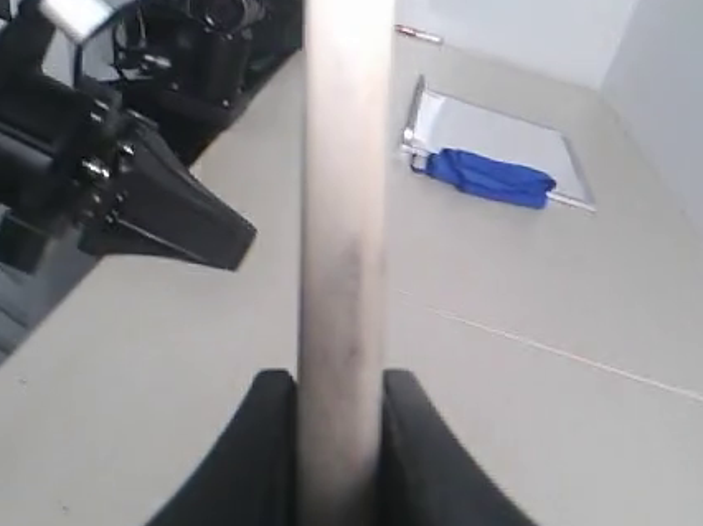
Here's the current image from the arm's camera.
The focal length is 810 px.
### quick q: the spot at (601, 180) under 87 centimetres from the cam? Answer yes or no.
No.

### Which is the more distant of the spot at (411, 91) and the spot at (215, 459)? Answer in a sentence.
Between the spot at (411, 91) and the spot at (215, 459), the object deeper in the scene is the spot at (411, 91).

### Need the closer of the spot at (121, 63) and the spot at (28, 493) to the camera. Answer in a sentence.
The spot at (121, 63) and the spot at (28, 493) differ in depth, and the closer of them is the spot at (28, 493).

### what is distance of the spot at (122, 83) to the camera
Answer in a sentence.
The distance from the camera to the spot at (122, 83) comes out to 113.5 centimetres.

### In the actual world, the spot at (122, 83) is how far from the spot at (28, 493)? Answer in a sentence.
distance from the spot at (122, 83) to the spot at (28, 493) is roughly 78.5 centimetres

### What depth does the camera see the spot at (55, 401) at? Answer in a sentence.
The scene depth at the spot at (55, 401) is 53.3 centimetres.

